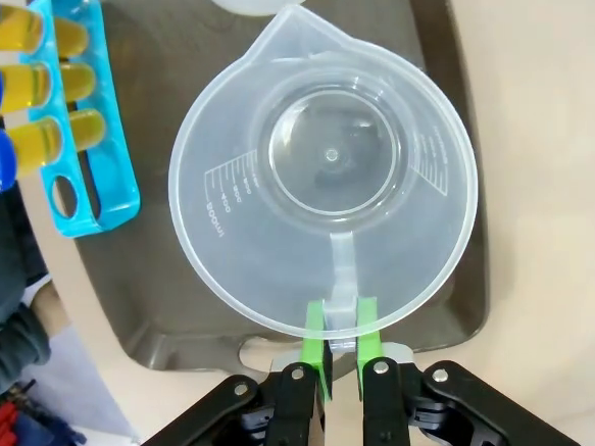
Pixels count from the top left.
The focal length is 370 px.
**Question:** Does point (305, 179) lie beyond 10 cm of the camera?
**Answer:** Yes.

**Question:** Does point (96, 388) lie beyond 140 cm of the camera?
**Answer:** Yes.

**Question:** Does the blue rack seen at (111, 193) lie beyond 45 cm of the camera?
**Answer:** No.

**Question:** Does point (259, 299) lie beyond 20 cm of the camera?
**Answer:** No.

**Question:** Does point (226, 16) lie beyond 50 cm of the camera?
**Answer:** No.

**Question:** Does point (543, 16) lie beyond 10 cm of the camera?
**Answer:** Yes.

